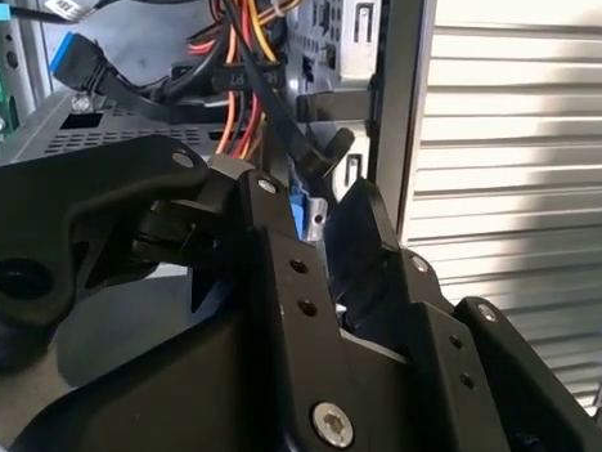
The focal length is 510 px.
How much distance separates the camera from the spot at pixel (x=333, y=365) (m)? Number only.

0.076

So how far away from us is the spot at pixel (x=423, y=340) in this picture (m)? Number only.

0.096

Tell me how far into the scene the spot at pixel (x=495, y=363) sits, measured from the camera. I need it in m. Number only.

0.108

Could you check if the spot at pixel (x=525, y=65) is closer to the camera than 0.8m? (Y/N)

Y

How far does the spot at pixel (x=480, y=189) lie from the point of view of this shot (m)? Number only.

0.405

Which is farther from the spot the photo was taken from, the spot at pixel (x=507, y=376) or the spot at pixel (x=562, y=21)?

spot at pixel (x=562, y=21)

Work out how far the spot at pixel (x=525, y=65) is from the spot at pixel (x=562, y=21). I need it in m. Number only.

0.039

